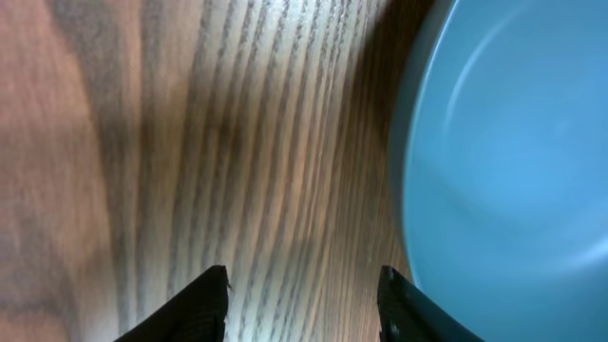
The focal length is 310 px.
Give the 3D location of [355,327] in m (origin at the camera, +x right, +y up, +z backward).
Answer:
(0.026, -0.080, -0.158)

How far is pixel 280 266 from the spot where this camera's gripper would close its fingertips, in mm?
47

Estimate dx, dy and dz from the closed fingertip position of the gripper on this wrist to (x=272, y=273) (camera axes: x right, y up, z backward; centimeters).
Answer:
(-1.4, -1.2, -4.5)

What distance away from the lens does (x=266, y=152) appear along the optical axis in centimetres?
12.4

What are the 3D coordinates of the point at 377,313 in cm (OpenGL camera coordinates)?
(3.8, -7.2, -15.8)

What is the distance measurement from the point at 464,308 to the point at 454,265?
0.022m

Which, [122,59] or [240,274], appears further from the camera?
[240,274]

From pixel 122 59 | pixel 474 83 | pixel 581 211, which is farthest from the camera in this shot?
pixel 581 211

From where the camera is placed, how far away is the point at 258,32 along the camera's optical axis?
11.0 centimetres

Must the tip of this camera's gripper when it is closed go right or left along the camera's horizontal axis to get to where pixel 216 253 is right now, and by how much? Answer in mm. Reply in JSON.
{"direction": "left", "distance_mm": 37}

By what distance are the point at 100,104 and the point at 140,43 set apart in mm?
26

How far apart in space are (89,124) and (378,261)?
0.438ft

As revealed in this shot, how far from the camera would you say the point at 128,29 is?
0.339 ft

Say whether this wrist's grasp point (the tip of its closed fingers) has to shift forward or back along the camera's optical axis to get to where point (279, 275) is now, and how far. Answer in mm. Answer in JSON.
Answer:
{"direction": "forward", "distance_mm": 46}

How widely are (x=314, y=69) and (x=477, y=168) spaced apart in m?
0.085

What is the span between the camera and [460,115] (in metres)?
0.129

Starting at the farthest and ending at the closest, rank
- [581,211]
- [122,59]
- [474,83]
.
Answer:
[581,211]
[474,83]
[122,59]

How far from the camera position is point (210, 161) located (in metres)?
0.121

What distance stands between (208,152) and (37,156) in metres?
0.060

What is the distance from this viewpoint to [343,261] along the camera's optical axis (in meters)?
0.145

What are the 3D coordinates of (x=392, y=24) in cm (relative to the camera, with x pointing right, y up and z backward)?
(3.4, 5.6, -11.7)

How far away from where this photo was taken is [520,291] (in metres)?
0.157

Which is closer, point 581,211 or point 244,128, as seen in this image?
point 244,128

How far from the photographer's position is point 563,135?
141mm

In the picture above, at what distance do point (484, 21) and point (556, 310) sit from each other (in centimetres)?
14.8

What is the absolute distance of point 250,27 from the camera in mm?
109
